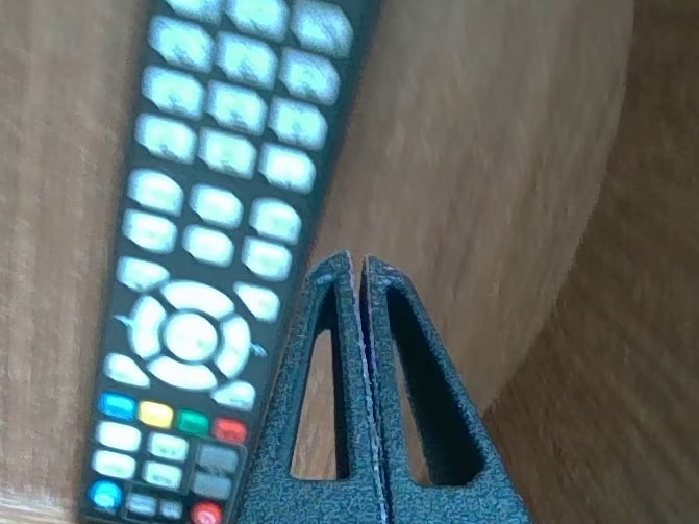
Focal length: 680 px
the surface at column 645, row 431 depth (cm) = 14.3
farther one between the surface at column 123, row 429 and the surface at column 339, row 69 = surface at column 123, row 429
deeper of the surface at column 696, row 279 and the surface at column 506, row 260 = surface at column 506, row 260
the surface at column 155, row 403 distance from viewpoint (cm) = 18.3
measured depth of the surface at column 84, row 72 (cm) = 17.0
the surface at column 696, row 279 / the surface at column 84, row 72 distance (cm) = 15.0
